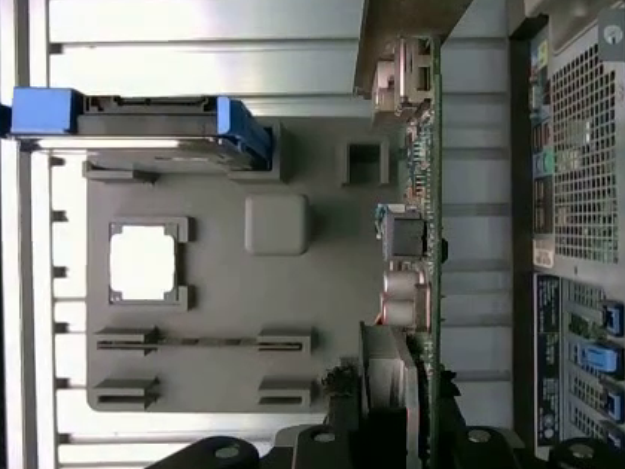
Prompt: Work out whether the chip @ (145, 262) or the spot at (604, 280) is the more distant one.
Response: The chip @ (145, 262)

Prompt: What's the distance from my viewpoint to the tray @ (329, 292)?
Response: About 41.3 cm

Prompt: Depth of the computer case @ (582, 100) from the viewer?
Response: About 30.4 cm

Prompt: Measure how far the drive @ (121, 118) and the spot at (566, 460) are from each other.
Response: About 23.1 cm

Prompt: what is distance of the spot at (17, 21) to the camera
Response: About 43.0 cm

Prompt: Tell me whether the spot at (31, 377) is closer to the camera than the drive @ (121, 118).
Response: No

